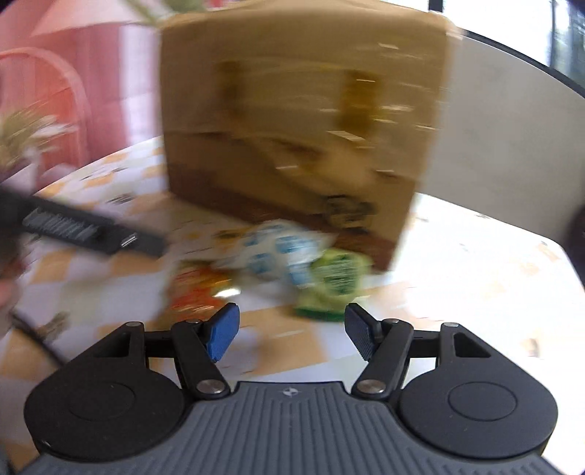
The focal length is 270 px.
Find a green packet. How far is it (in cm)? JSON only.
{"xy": [338, 273], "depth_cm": 20.1}
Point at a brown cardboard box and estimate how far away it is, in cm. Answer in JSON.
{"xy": [299, 111], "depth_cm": 19.2}
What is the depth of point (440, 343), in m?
0.072
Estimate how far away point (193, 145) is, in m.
0.259
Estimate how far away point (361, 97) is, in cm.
16.8
